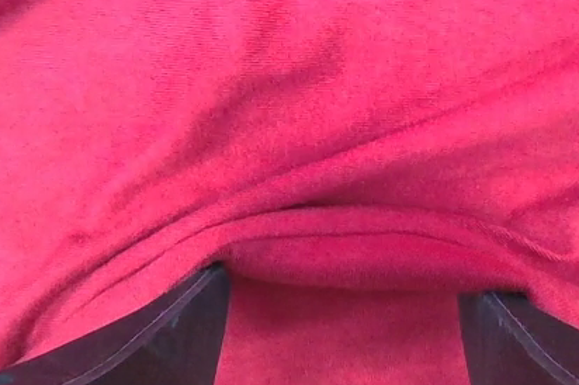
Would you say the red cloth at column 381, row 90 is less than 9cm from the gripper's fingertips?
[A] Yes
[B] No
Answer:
A
